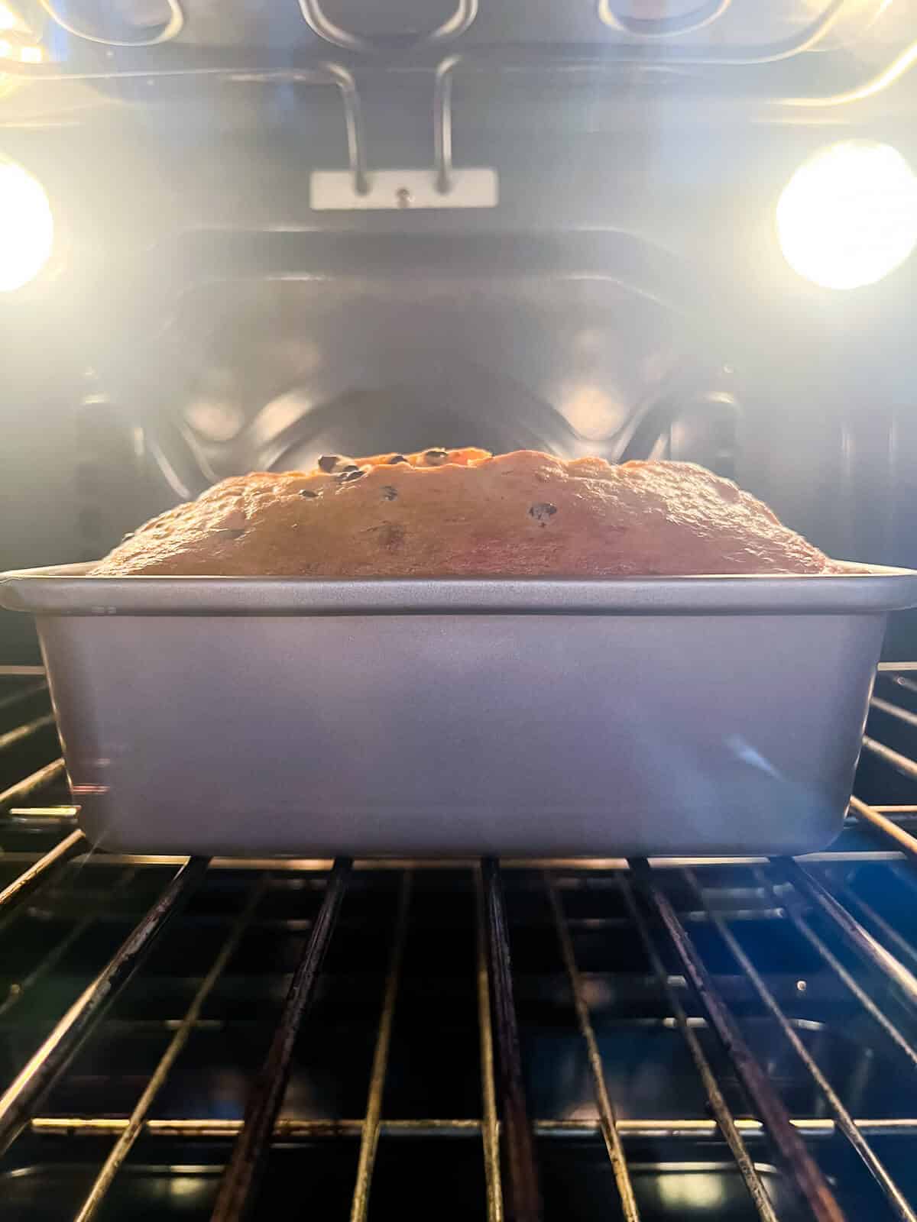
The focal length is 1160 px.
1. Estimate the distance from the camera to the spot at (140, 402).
about 49.4 cm
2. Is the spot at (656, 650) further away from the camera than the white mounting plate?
no
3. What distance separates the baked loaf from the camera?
about 35.1 cm
